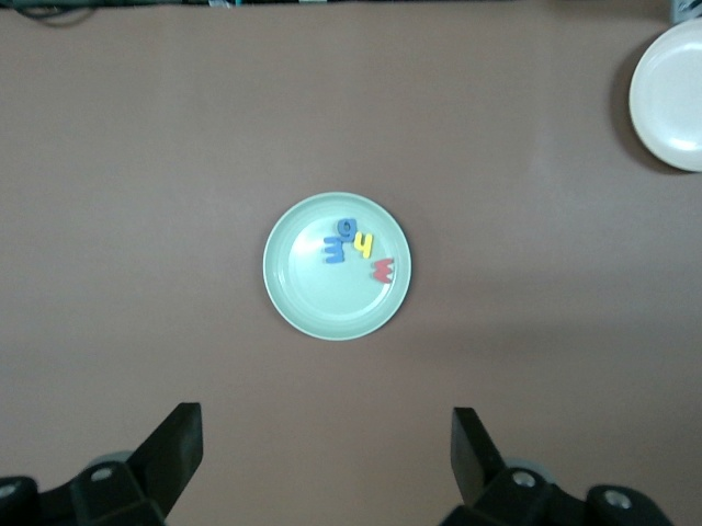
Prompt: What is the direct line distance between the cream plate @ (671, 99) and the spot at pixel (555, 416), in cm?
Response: It's about 46.8cm.

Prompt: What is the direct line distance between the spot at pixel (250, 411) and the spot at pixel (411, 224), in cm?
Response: It's about 35.4cm.

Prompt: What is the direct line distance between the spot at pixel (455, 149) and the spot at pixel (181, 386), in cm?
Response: It's about 51.6cm.

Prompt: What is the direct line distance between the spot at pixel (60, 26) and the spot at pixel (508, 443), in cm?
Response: It's about 86.6cm.

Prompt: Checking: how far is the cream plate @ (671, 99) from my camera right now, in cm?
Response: I'd say 57.5cm.

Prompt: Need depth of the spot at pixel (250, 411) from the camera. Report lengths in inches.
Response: 24.1in from the camera.

